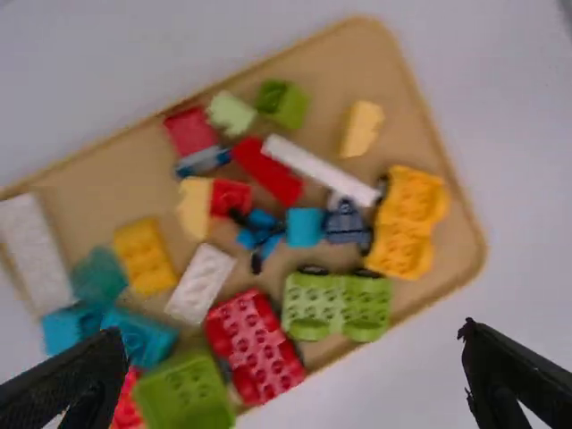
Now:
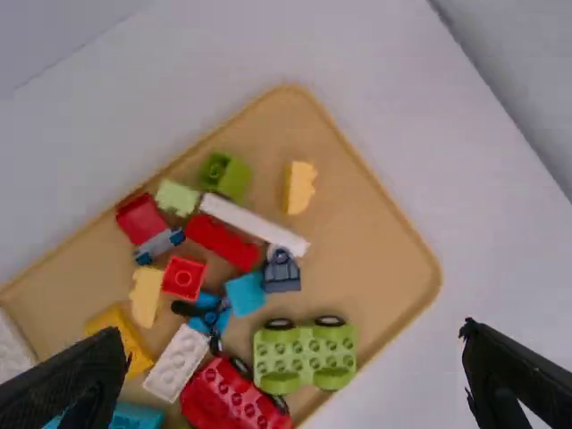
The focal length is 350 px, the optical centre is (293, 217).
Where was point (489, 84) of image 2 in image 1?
out of view
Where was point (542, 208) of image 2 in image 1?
out of view
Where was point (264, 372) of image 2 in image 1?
[293, 316]
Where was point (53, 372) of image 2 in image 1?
on the gripper
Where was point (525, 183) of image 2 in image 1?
out of view
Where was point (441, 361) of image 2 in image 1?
hidden
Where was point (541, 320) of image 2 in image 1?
out of view
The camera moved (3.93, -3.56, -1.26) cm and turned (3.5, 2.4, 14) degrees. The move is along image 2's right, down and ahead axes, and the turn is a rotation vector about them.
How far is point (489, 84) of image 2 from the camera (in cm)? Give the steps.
Match in image 1: out of view, so can't triangulate
Estimated depth ~ 41.3 cm
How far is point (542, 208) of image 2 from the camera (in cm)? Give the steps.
Match in image 1: out of view, so can't triangulate
Estimated depth ~ 39.5 cm
